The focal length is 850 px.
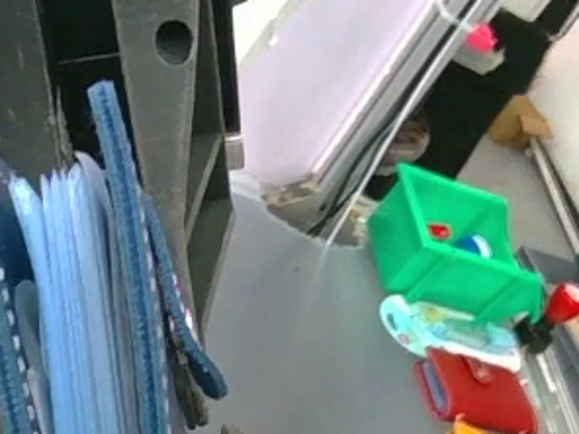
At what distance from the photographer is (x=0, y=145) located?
0.584ft

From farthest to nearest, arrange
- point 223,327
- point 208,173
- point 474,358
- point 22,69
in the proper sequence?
point 474,358 > point 223,327 > point 208,173 > point 22,69

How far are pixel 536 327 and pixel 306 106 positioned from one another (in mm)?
346

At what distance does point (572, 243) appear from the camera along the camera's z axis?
3.378 meters

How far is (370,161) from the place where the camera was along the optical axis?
86.4 centimetres

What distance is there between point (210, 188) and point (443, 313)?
693mm

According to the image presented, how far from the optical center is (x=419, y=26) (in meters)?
0.803

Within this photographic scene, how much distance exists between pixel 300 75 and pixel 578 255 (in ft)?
8.079

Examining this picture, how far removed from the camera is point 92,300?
11.0 centimetres

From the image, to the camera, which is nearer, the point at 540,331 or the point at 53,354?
the point at 53,354

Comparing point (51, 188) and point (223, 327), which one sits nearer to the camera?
point (51, 188)

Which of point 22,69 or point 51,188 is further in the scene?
point 22,69

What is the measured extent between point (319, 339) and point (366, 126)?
21.5 cm

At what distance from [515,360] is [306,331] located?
246 mm

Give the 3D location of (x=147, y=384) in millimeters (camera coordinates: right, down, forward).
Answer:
(-19, 22, 110)

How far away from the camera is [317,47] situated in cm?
82.9

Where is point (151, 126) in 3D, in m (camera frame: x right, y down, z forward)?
(-0.030, -0.019, 0.182)

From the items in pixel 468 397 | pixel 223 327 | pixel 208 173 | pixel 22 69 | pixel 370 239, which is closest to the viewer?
pixel 22 69

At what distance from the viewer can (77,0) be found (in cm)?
19.7

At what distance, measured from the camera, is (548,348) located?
963 millimetres

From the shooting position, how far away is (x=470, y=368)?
2.726 feet

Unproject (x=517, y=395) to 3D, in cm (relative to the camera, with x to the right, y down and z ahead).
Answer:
(21.3, 17.2, 83.3)

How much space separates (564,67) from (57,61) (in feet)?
12.074
